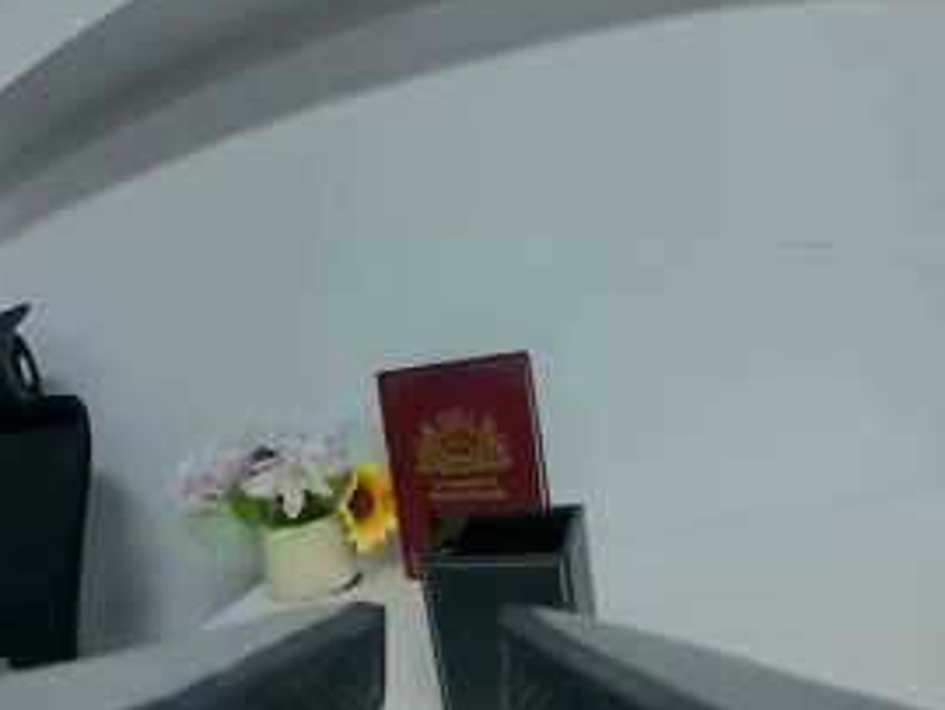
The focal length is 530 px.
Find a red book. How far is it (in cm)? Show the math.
Pixel: (460, 421)
Opposite edges: (393, 476), (539, 454)
Size in the image = √((539 - 393)² + (476 - 454)²) = 148 px
Actual size ≈ 15.1 cm
Distance = focal length · actual size / size in the image = 530 · 15.1 / 148 = 54.1 cm
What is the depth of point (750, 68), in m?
0.50
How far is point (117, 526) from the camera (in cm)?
76.8
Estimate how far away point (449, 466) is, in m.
0.52
